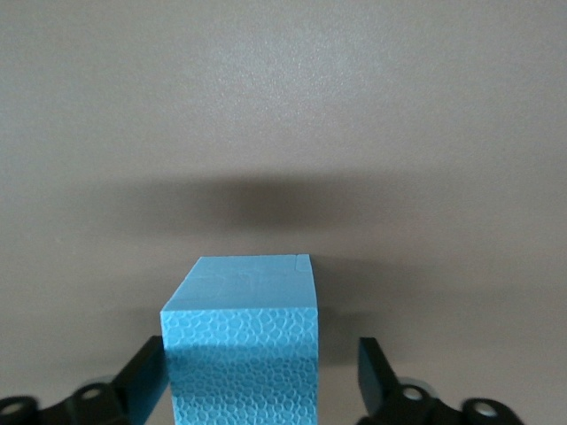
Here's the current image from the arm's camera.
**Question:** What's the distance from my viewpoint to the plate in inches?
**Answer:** The camera can't see the plate from here.

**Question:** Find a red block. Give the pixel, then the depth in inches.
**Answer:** I don't see any red block in this image.

